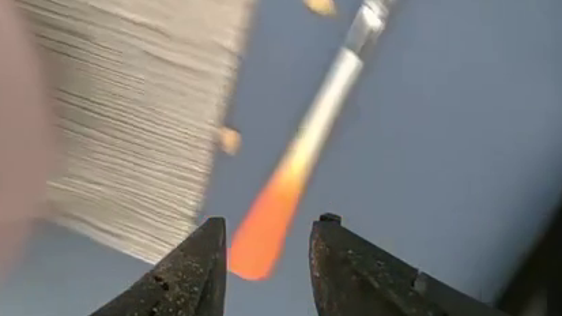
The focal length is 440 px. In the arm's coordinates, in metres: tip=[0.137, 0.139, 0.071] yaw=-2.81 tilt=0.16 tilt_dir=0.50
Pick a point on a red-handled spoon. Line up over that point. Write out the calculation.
Red-handled spoon: at (331, 115)
Where the gripper would land: (278, 135)
Offset right in the image ≈ 0.020 m
Offset up in the image ≈ 0.009 m
Image right, in the arm's axes = (cos(yaw), sin(yaw)) = (cos(-2.81), sin(-2.81)) = (-0.946, -0.326)
Image up, in the arm's axes = (-sin(yaw), cos(yaw)) = (0.326, -0.946)
Move = offset right · image right + offset up · image up = 0.020 · (-0.946, -0.326) + 0.009 · (0.326, -0.946) = (-0.016, -0.015) m
Target = tip + move = (0.137, 0.139) + (-0.016, -0.015) = (0.121, 0.124) m
Length of the move = √((-0.016)² + (-0.015)²) = 0.022 m
Lined up before moving (within 0.02 m)? 0.022 ≥ 0.02, so no
